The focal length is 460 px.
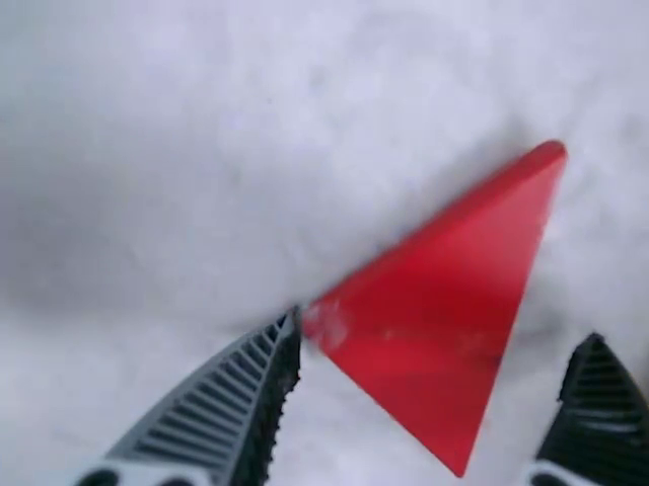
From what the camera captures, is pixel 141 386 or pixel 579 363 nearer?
pixel 579 363

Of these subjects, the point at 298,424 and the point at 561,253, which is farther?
the point at 298,424

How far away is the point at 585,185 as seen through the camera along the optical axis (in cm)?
10.0

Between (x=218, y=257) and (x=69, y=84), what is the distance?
0.152ft

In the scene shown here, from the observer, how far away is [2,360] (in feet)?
0.402

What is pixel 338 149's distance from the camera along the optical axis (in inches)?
3.80

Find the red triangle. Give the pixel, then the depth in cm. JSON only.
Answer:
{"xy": [446, 305], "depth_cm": 10.8}

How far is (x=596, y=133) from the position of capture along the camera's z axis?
95mm

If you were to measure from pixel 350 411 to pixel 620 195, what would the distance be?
0.087m

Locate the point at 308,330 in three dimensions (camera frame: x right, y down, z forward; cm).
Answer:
(-0.4, 2.2, 11.4)

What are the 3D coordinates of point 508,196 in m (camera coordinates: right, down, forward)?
(0.039, -0.010, 0.096)

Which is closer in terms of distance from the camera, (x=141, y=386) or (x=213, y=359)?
(x=213, y=359)

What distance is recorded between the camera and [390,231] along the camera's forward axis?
0.105 m

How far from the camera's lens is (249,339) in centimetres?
11.0

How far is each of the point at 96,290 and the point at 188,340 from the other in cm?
2.5

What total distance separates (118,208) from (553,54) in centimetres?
9.5

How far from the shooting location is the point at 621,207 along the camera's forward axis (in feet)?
0.336

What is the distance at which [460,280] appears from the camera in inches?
4.12
